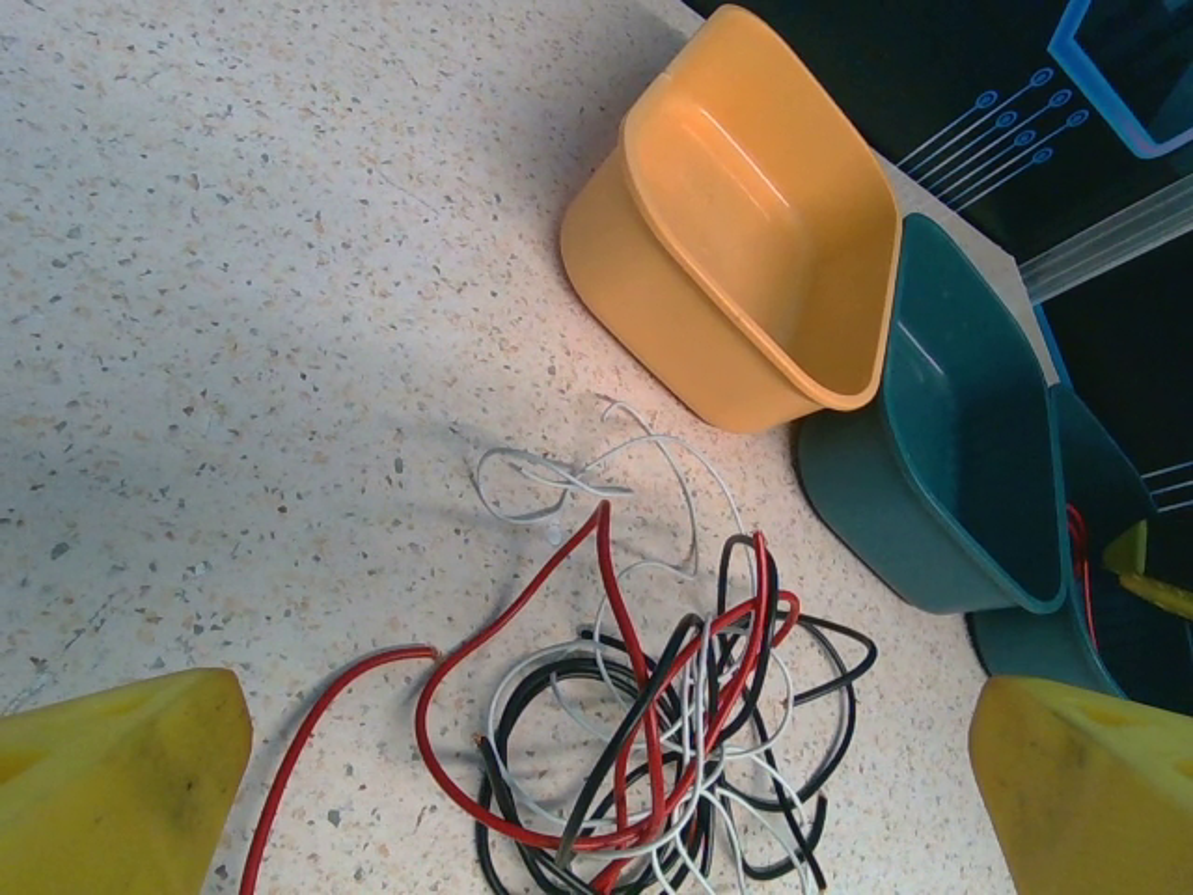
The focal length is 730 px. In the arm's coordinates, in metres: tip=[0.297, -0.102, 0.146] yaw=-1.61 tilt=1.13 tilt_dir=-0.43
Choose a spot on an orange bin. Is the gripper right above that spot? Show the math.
Orange bin: at (731, 241)
Spot straight below the gripper: (282, 781)
Gap right in the image ≈ 0.188 m
Gap up in the image ≈ 0.301 m
Image right, in the arm's axes = (cos(yaw), sin(yaw)) = (cos(-1.61), sin(-1.61)) = (-0.039, -0.999)
Image up, in the arm's axes = (-sin(yaw), cos(yaw)) = (0.999, -0.039)
Move = gap right × image right + gap up × image up = 0.188 × (-0.039, -0.999) + 0.301 × (0.999, -0.039) = (0.293, -0.200) m
Target = tip + move = (0.297, -0.102) + (0.293, -0.200) = (0.590, -0.302) m
Distance to move = √(0.293² + (-0.200)²) = 0.355 m
Lined up (within 0.02 m)? 0.355 ≥ 0.02, so no
